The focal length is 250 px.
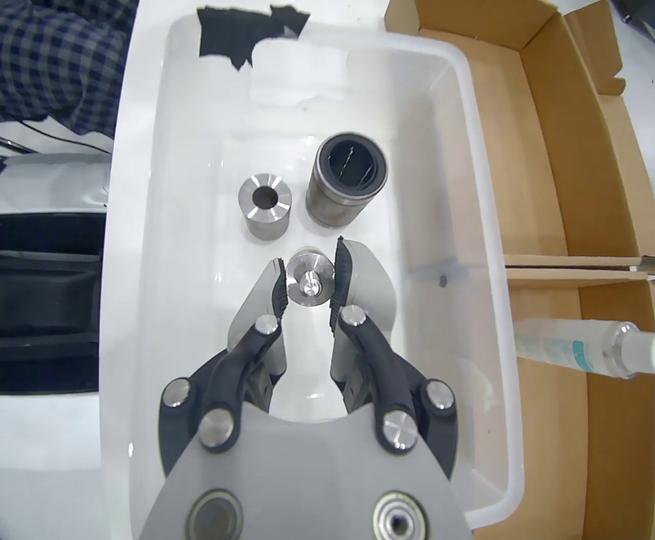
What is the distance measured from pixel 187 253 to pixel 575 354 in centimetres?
29.4

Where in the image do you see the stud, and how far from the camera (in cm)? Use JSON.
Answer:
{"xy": [310, 286], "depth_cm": 12.2}

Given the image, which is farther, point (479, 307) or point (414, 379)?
point (479, 307)

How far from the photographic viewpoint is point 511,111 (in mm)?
283

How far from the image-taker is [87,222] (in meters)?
0.422

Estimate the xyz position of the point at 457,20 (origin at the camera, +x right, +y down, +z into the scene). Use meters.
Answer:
(0.174, -0.294, 0.274)

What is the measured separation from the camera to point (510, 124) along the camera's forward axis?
0.913 ft

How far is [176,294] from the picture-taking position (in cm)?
14.9

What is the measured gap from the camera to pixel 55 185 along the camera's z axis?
1.342 ft

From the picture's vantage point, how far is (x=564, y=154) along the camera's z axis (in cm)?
26.0

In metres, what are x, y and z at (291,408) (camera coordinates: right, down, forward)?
(-0.021, 0.125, 0.201)

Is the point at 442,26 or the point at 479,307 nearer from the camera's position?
the point at 479,307

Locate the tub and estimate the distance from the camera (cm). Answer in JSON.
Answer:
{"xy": [481, 204], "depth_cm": 14.4}

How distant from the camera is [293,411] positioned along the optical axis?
200 mm

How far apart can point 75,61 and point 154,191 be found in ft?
1.097

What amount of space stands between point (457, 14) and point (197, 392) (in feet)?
1.442

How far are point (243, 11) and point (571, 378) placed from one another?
432 mm

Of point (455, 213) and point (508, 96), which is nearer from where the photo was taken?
point (455, 213)

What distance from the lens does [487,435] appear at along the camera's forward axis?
0.134 meters
